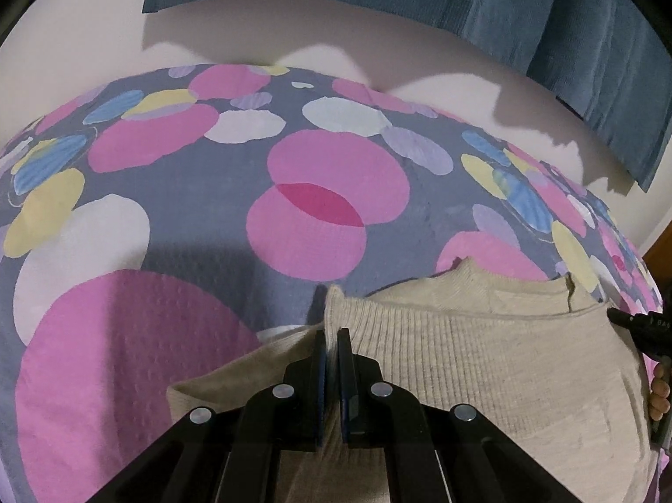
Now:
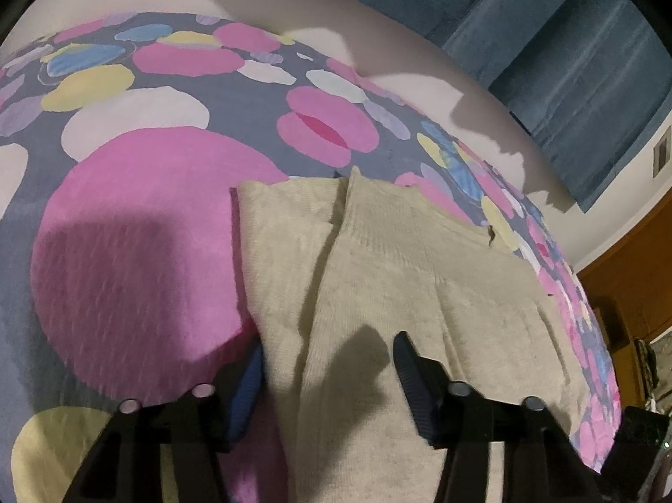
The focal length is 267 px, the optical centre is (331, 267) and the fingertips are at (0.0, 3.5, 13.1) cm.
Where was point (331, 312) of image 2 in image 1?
out of view
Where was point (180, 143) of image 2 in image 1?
[110, 307]
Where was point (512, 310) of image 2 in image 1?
[594, 405]
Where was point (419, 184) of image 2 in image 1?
[474, 247]
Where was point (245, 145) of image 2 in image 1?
[189, 283]
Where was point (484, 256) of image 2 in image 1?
[563, 337]
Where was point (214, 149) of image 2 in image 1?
[147, 308]
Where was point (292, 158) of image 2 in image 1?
[263, 289]
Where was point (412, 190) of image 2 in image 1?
[465, 269]
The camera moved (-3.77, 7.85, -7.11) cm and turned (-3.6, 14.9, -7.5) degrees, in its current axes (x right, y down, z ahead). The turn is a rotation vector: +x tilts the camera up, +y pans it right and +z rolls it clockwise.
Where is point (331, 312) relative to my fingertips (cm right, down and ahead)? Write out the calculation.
Same point in image 1: out of view, so can't triangulate
Estimated depth ≈ 12.3 cm
Right of the camera = (x - centre x) * depth / focal length = (331 - 331) * 12.3 / 267 = 0.0 cm
Down from the camera = (y - centre y) * depth / focal length = (312 - 267) * 12.3 / 267 = 2.1 cm
From the fingertips = (right, down, depth) - fingertips = (0.0, 2.1, 12.3) - (0.0, 3.5, 13.1) = (0.0, -1.4, -0.8) cm
Would closing now pinch that exact spot? maybe
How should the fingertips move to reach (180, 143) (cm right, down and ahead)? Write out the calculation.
Same point in image 1: (110, 307)
Lens distortion: too large to triangulate
Estimated depth ≈ 14.0 cm
Right of the camera ≈ -9.8 cm
Down from the camera ≈ -8.1 cm
From the fingertips = (right, down, depth) - fingertips = (-9.8, -8.1, 14.0) - (0.0, 3.5, 13.1) = (-9.8, -11.6, 0.9) cm
Would closing now pinch that exact spot? no
